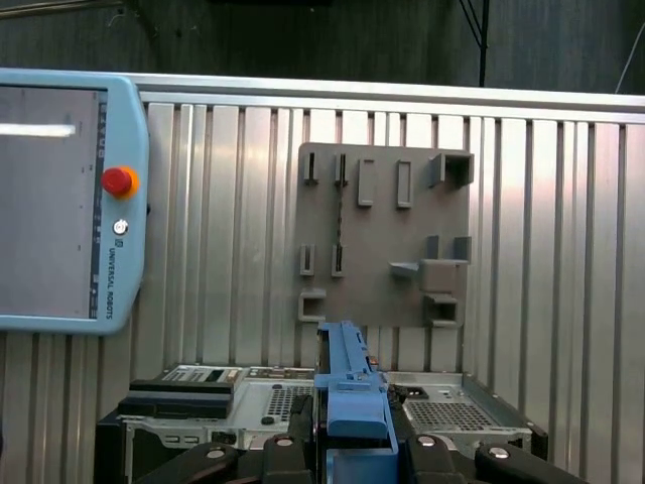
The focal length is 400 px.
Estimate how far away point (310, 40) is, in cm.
132.3
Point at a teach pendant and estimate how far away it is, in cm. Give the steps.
Pixel: (59, 202)
Edge pixels: (74, 72), (74, 333)
Size in pixels = 333 - 72 = 261 px
Real size ~ 29.3 cm
Depth = focal length * real size / size in pixels = 400 * 29.3 / 261 = 44.9 cm
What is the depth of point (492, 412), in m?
0.384
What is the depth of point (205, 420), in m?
0.321
